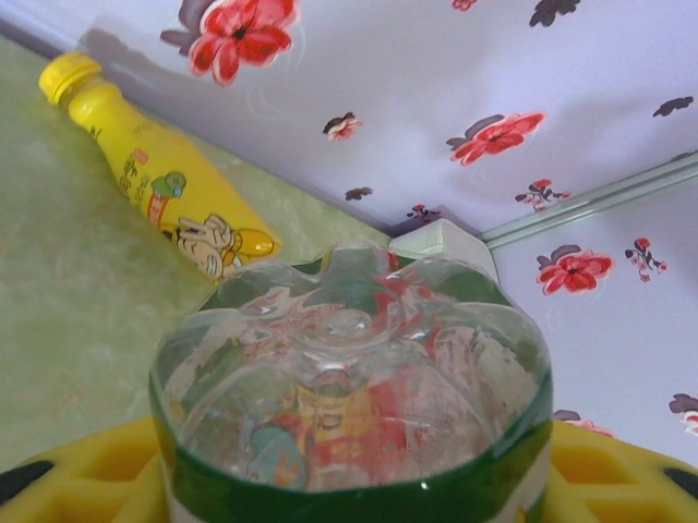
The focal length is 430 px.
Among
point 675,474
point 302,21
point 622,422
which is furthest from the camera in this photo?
point 622,422

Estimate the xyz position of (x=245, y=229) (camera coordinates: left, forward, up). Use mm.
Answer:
(83, 346, 26)

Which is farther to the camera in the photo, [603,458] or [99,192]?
[99,192]

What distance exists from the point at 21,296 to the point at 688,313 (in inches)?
31.27

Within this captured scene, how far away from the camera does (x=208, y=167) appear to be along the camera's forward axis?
339mm

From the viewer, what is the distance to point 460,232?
2.307ft

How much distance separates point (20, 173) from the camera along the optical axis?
29.0cm

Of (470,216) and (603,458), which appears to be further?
(470,216)

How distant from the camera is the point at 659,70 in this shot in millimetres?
471

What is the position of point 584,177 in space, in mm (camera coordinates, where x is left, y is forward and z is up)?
(-368, 667, 132)

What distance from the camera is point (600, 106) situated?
514 mm

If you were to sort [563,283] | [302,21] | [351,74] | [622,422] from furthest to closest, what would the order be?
[563,283] > [622,422] > [351,74] > [302,21]

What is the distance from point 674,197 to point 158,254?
74.3 centimetres

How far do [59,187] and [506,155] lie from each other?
514 mm

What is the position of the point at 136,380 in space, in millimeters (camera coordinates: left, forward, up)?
(153, 307, -86)

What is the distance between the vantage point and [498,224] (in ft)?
2.582

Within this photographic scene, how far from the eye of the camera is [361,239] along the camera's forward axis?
24.67 inches

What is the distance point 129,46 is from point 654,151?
0.693 meters

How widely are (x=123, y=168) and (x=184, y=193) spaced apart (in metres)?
0.048

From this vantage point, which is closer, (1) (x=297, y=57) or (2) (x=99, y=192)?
(2) (x=99, y=192)

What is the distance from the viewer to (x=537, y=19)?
0.387 meters

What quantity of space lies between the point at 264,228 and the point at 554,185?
0.519 meters

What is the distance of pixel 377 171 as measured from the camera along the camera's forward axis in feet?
1.875
